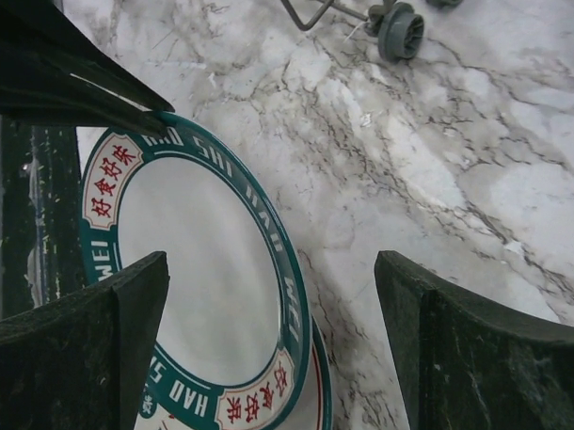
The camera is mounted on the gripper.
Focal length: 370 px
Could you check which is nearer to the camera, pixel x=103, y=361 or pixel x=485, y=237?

Pixel x=103, y=361, it seems.

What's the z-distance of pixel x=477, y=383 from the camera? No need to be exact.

7 centimetres from the camera.

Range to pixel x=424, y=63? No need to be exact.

The depth is 25 centimetres.

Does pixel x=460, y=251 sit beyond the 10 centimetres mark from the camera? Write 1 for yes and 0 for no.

1

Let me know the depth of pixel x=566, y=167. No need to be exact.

The camera is 20 centimetres from pixel x=566, y=167.

